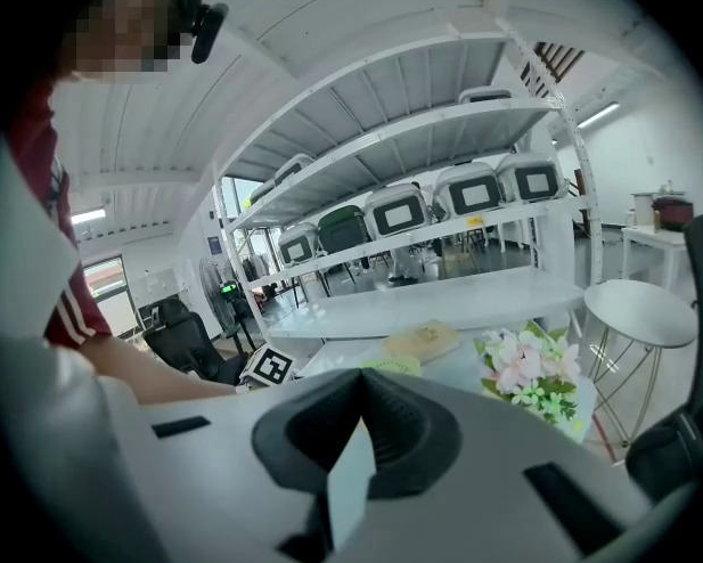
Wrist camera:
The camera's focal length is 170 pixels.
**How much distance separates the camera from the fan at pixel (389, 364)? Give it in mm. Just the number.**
349

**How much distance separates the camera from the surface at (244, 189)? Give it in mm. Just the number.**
4141

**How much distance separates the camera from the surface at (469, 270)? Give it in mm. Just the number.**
2175

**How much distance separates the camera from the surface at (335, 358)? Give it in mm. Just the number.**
1481

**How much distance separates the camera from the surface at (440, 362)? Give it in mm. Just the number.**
443

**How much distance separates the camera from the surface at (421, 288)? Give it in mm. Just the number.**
1148

